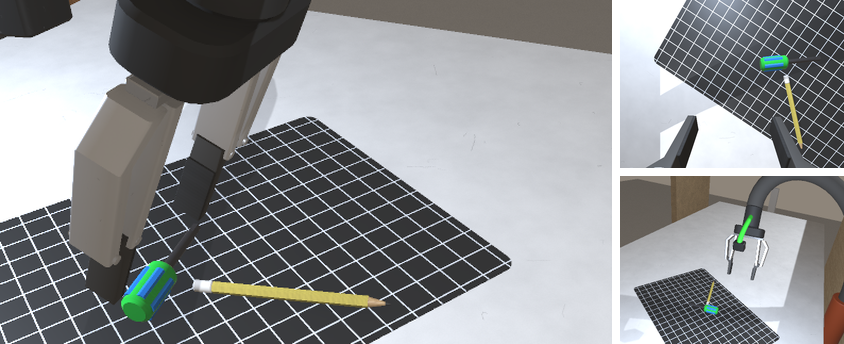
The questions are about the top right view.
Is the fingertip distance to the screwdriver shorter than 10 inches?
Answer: yes
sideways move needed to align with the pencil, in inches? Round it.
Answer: Should be 4 inches right.
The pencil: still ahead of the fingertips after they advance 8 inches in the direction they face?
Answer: no
